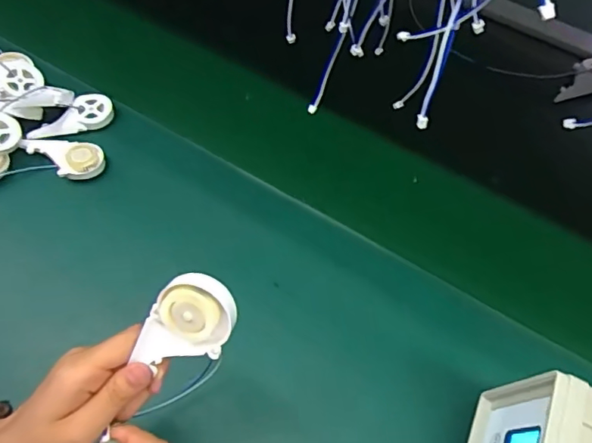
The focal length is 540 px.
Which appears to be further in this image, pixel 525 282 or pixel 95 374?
pixel 525 282

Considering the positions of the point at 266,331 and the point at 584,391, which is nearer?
the point at 584,391

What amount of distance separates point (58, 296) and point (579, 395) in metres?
0.451

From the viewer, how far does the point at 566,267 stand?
1.920 feet

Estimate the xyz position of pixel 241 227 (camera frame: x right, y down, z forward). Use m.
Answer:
(-0.056, 0.006, 0.554)

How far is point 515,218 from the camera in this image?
0.604m

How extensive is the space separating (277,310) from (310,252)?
6.6cm

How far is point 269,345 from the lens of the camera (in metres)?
0.506

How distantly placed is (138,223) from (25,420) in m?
0.279

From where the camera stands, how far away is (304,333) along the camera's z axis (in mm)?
507

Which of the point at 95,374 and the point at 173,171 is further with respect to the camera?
the point at 173,171

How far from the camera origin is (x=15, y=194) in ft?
1.812

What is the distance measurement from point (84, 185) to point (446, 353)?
0.405 metres

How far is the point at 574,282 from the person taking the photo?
58.3 cm

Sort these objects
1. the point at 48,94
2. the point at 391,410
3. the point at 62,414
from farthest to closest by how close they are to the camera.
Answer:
1. the point at 48,94
2. the point at 391,410
3. the point at 62,414

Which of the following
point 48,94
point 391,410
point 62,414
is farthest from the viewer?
point 48,94

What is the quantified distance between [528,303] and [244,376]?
0.329 metres

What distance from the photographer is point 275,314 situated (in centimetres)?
51.3

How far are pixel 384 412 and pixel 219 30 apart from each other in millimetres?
859

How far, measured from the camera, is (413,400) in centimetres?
47.6

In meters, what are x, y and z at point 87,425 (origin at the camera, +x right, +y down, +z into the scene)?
(-0.120, 0.118, 0.309)

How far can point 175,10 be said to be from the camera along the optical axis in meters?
1.074

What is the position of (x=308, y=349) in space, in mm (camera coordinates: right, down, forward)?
(12, 120, 503)
